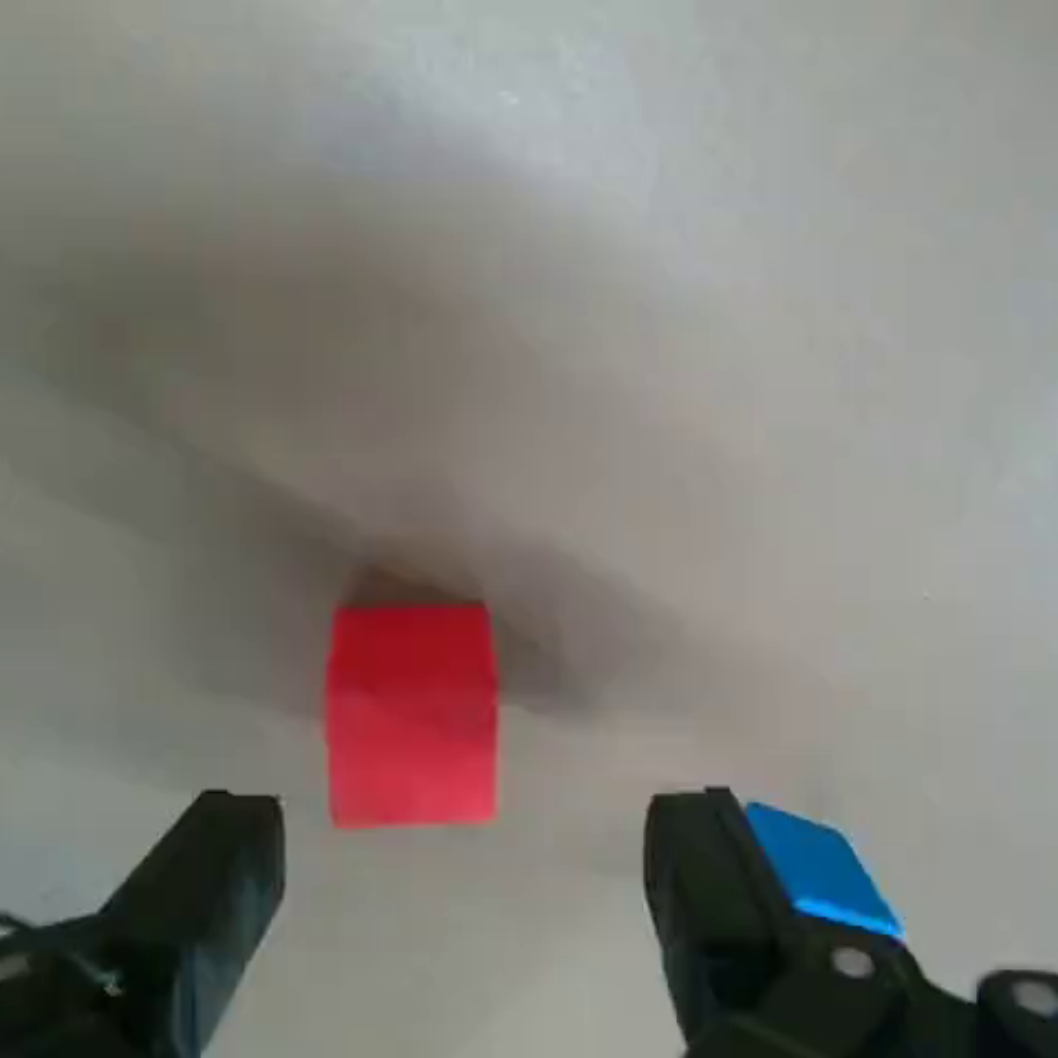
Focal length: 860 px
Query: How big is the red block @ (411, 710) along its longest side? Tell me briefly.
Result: Roughly 4.8 cm at its longest.
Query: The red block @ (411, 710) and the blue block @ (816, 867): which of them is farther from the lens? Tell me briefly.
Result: That would be the blue block.
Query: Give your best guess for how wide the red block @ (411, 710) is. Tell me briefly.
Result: Probably around 3.4 cm.
